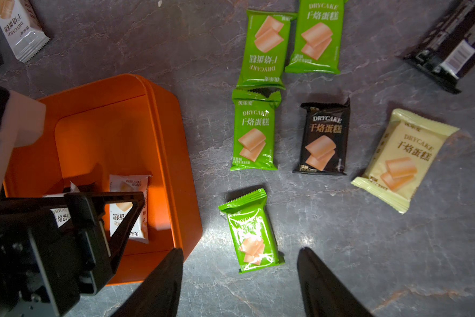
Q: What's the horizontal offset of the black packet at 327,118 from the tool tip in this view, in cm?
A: right 8.7
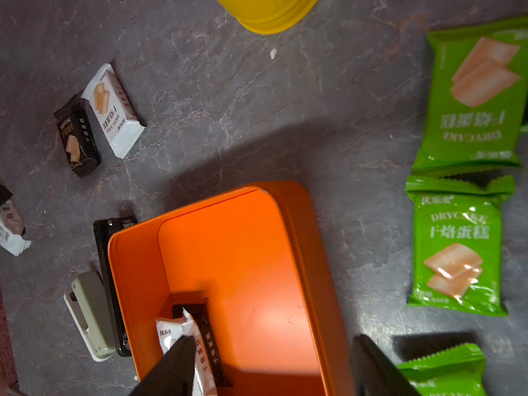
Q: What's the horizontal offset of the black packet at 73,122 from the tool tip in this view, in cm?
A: left 24.7
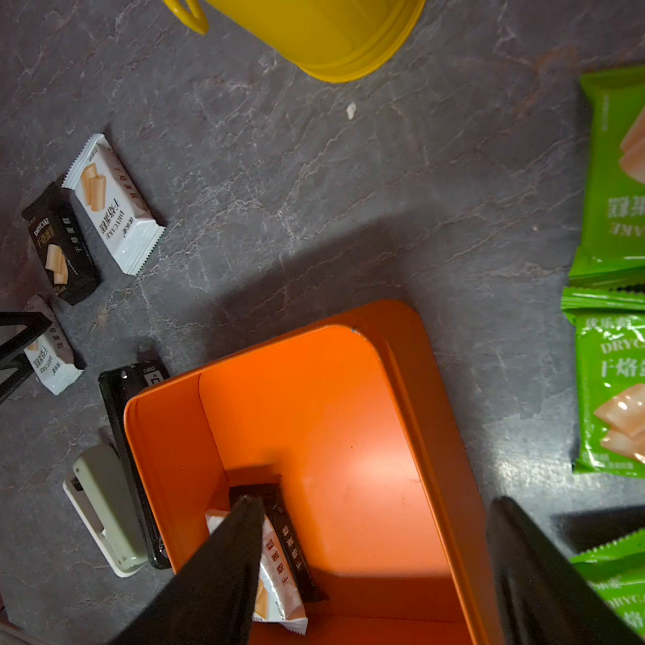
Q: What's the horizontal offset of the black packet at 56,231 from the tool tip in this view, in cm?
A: left 25.9
